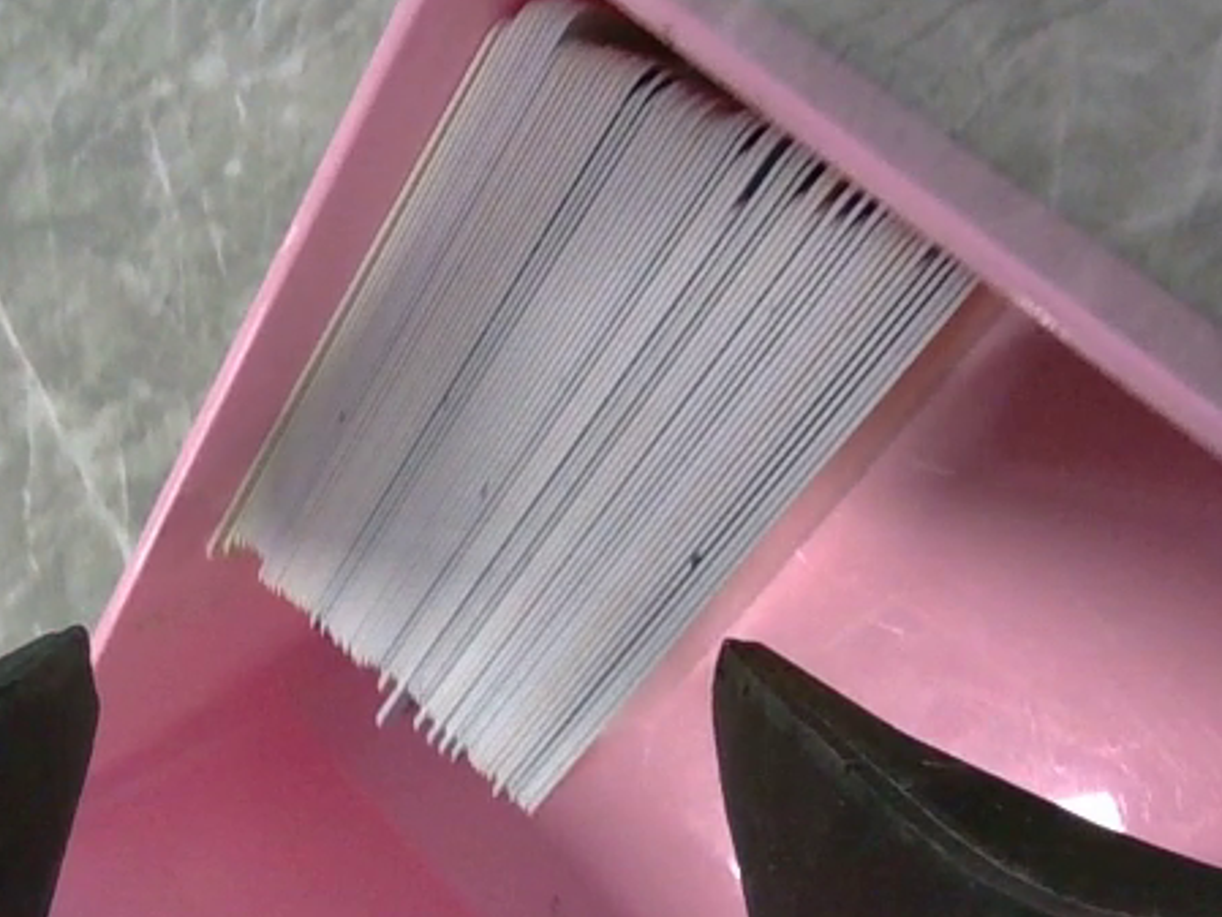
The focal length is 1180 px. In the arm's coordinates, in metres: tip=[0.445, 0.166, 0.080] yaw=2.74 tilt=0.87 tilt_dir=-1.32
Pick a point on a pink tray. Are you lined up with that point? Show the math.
Pink tray: pixel (1130, 580)
Going straight down, the gripper lands at: (416, 654)
Error right in the picture ≈ 0.074 m
Error up in the picture ≈ 0.008 m
Picture right, in the arm's axes = (cos(yaw), sin(yaw)) = (cos(2.74), sin(2.74)) = (-0.920, 0.391)
Picture up, in the arm's axes = (-sin(yaw), cos(yaw)) = (-0.391, -0.920)
Move = error right × picture right + error up × picture up = 0.074 × (-0.920, 0.391) + 0.008 × (-0.391, -0.920) = (-0.071, 0.022) m
Target = tip + move = (0.445, 0.166) + (-0.071, 0.022) = (0.374, 0.188) m
Distance to move = √((-0.071)² + 0.022²) = 0.074 m
Lined up (within 0.02 m)? 0.074 ≥ 0.02, so no
